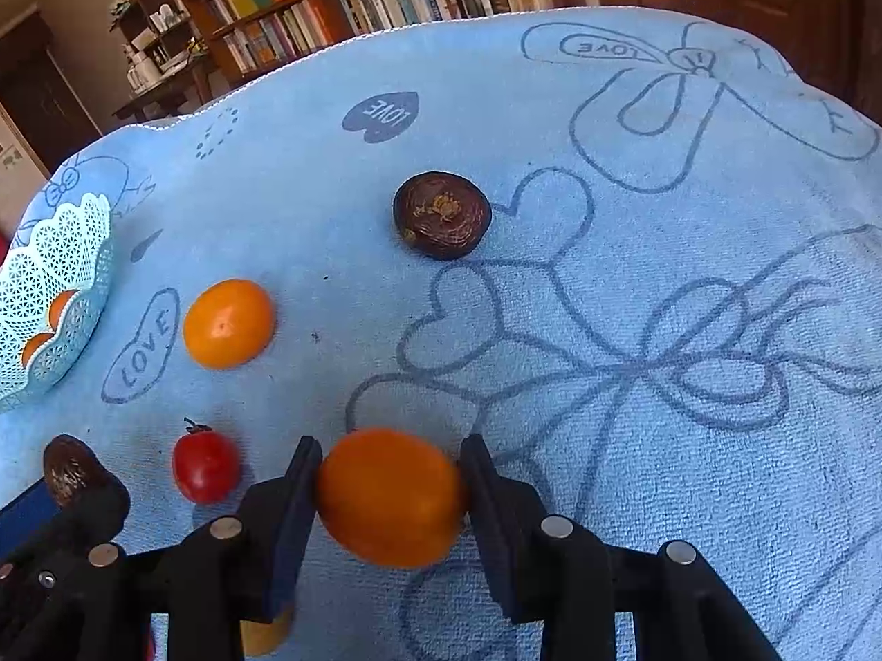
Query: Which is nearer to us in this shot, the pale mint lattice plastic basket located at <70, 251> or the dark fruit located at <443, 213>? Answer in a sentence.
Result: Of the two, the pale mint lattice plastic basket located at <70, 251> and the dark fruit located at <443, 213>, the one nearest the camera is the dark fruit.
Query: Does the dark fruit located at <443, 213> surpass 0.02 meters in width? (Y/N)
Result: Y
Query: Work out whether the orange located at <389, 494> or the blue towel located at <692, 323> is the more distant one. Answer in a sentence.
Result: As for the orange located at <389, 494> and the blue towel located at <692, 323>, the farther away is the blue towel.
